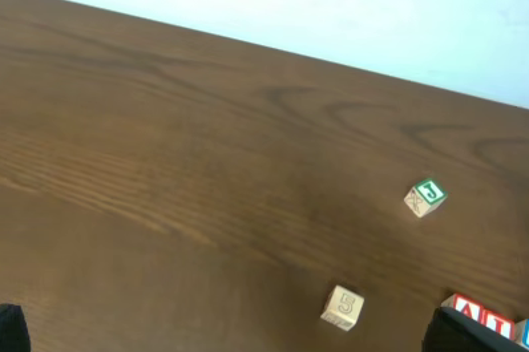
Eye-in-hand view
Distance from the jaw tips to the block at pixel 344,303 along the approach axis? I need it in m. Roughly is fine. Approx. 0.26 m
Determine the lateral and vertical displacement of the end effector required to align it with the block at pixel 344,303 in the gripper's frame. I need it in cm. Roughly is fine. Right by 12 cm; down by 23 cm
